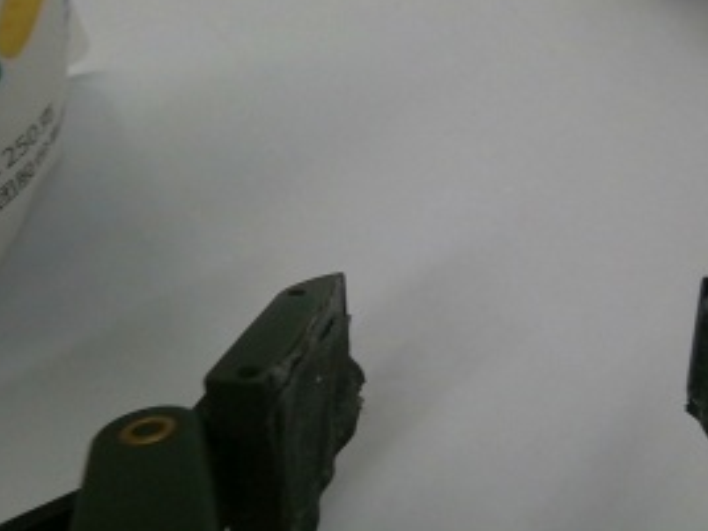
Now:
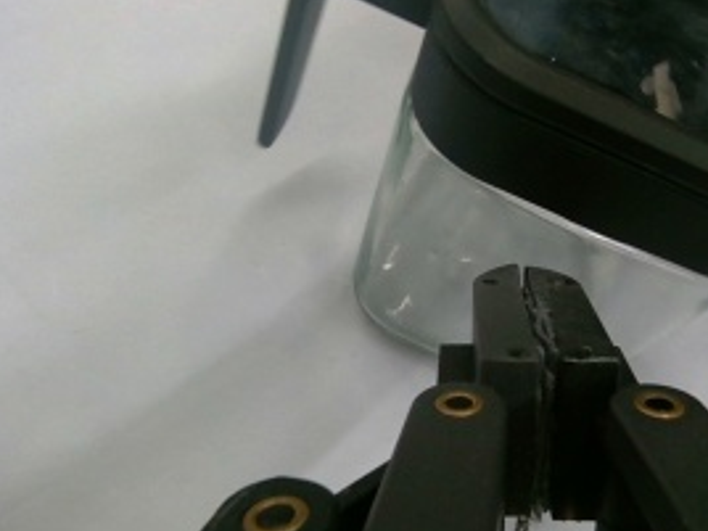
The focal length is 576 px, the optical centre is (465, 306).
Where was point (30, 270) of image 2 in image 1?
[232, 31]
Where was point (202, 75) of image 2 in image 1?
out of view
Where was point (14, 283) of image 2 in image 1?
[223, 37]
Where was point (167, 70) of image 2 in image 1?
out of view
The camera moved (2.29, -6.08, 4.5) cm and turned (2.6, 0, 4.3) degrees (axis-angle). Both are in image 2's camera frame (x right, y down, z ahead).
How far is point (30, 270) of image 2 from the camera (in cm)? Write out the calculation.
In image 1: (232, 31)
Lens distortion: small
Corrected for the turn = (232, 31) rotated by (-2.6, 0, -4.3) degrees = (218, 80)
Parallax in y = 80 − 270 = -190 px
Pixels from centre = 80 − 306 = -226 px
Depth = (focal length × move down − pixels from centre × move ahead) ÷ parallax = (576 × (-6.08) − (-226) × 4.5) ÷ (-190) = (-3502.08 − (-1017)) ÷ (-190) = -2485.08 ÷ (-190) = 13.1 cm
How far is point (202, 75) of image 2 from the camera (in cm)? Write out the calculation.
In image 1: out of view, so can't triangulate
Estimated depth ≈ 17.0 cm
